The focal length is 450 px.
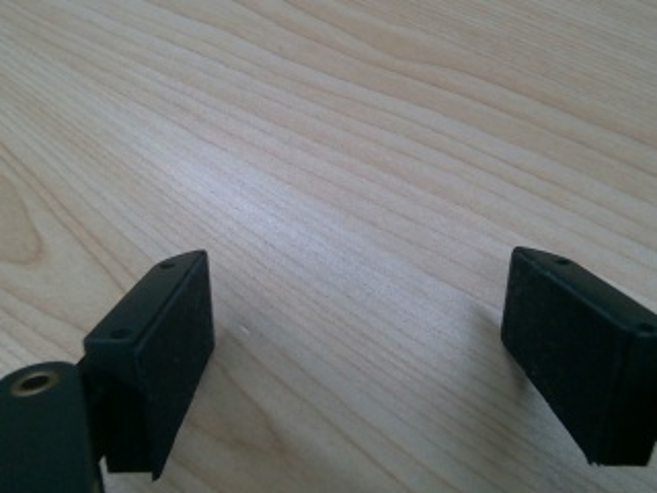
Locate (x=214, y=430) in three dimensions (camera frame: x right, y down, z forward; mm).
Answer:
(-25, 40, 97)

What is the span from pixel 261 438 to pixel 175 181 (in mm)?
76

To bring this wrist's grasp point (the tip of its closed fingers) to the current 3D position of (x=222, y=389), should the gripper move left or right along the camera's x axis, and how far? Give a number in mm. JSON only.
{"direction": "left", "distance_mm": 31}

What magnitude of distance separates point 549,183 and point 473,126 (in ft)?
0.097

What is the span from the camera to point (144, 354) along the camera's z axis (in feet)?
0.200

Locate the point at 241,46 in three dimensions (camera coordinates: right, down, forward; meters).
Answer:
(-0.032, -0.072, 0.160)

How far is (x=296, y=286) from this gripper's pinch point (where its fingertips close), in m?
0.016

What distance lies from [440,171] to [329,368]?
68 mm

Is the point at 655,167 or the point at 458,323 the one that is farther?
the point at 655,167

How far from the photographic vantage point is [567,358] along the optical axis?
7.4 centimetres

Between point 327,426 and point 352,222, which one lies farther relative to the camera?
point 352,222

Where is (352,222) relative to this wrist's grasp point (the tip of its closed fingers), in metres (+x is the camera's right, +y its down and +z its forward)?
(-0.001, -0.013, 0.012)

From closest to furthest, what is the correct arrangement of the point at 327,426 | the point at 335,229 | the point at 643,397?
the point at 643,397, the point at 327,426, the point at 335,229

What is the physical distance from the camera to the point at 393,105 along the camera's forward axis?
0.148m

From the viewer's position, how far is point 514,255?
90mm

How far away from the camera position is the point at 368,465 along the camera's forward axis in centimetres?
9.5

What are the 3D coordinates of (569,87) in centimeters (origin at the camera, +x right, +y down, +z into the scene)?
(8.4, -5.5, 15.5)

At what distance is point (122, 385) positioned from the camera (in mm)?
61

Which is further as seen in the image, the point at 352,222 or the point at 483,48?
the point at 483,48

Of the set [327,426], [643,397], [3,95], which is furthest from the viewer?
[3,95]

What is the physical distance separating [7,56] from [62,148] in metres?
0.053

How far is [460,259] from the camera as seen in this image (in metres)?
0.120

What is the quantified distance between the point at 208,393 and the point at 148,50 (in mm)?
124

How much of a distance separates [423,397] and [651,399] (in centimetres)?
4.7

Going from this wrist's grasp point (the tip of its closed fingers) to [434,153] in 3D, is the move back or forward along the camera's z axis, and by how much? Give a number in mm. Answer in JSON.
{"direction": "forward", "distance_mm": 26}

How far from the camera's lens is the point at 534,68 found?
15.9cm

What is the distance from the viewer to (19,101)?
0.144 meters
